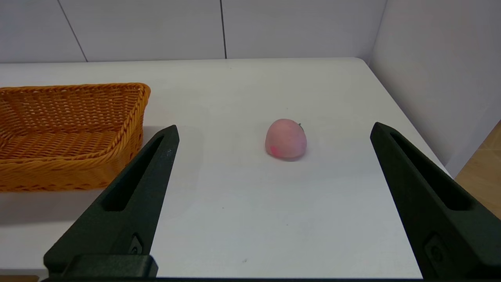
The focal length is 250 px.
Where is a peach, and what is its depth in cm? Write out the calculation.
Pixel: (285, 139)
Edges: (266, 135), (307, 143)
Span in pixels = √((307 − 266)² + (143 − 135)²) = 42 px
True span ≈ 6.4 cm
Distance = focal length × true span ÷ span in pixels = 250 × 6.4 ÷ 42 = 38.1 cm
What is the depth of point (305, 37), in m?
0.66
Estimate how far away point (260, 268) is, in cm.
27.7
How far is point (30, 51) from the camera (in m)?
0.74
